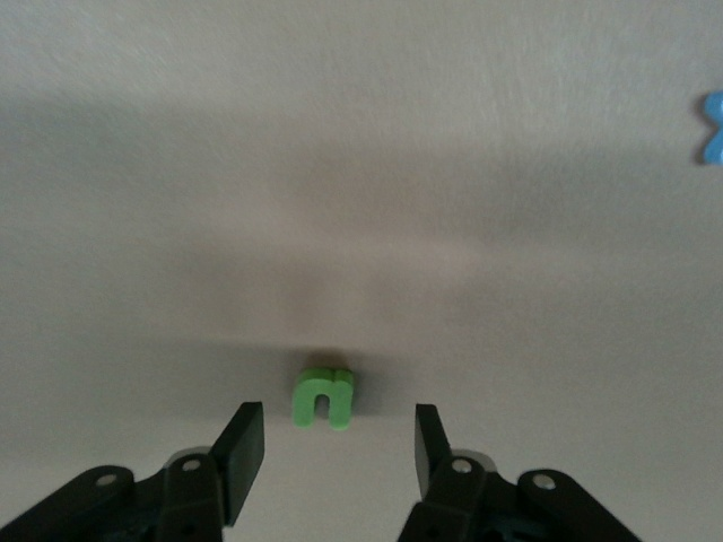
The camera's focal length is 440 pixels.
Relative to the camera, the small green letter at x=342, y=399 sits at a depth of 16.6 centimeters.
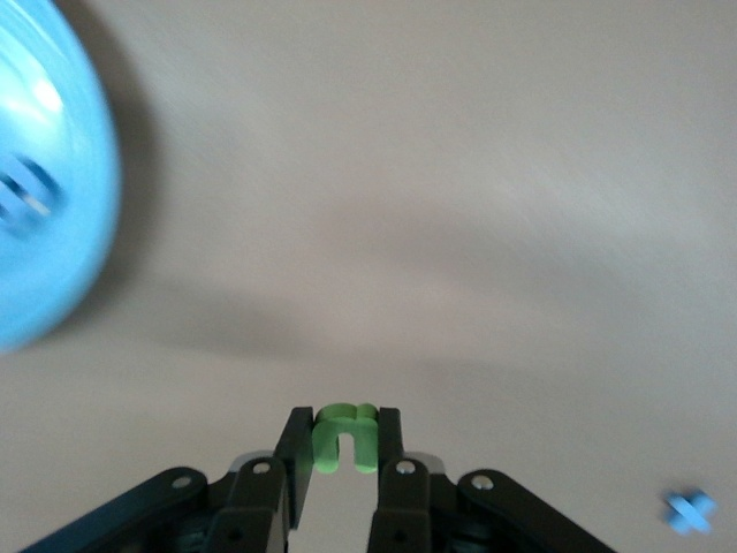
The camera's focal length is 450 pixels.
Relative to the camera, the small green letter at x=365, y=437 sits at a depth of 15.3 centimeters.
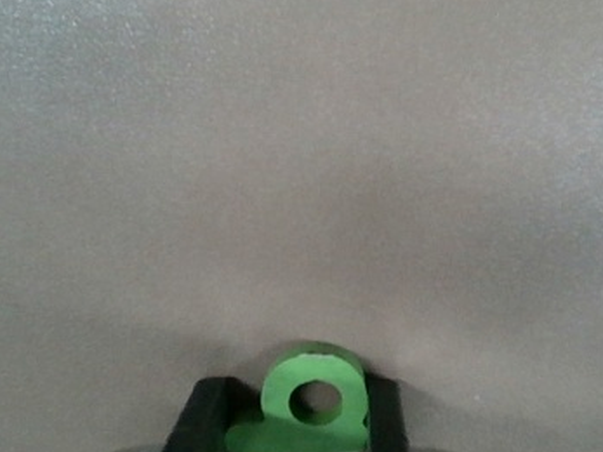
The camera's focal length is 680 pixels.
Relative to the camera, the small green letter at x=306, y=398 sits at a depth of 15.6 centimeters.
